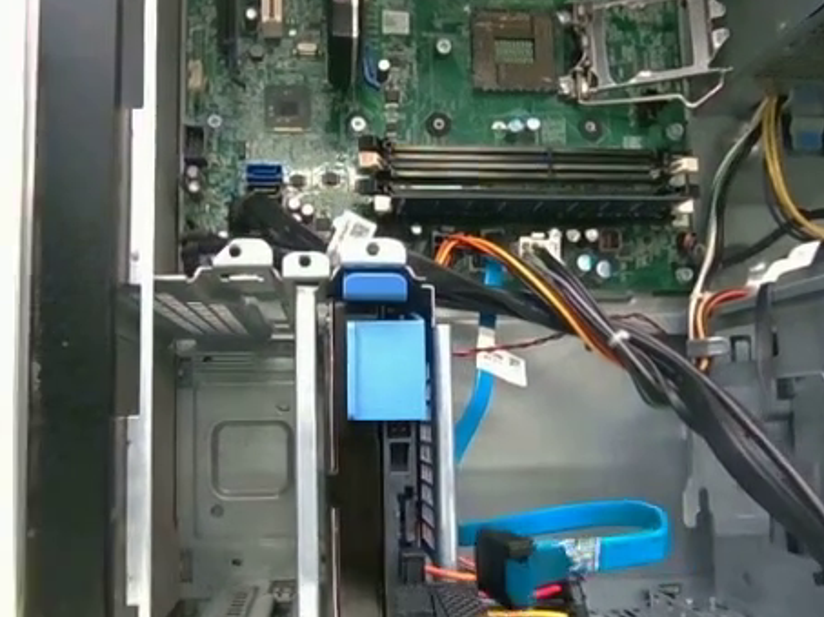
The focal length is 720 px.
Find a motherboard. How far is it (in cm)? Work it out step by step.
Pixel: (410, 60)
Opposite edges: (188, 79), (684, 95)
Apparent size = √((684 - 188)² + (95 - 79)²) = 496 px
Actual size ≈ 23.3 cm
Distance = focal length × actual size / apparent size = 720 × 23.3 / 496 = 33.8 cm
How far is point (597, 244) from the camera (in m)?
0.34
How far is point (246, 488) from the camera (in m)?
0.33
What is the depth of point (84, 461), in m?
0.17
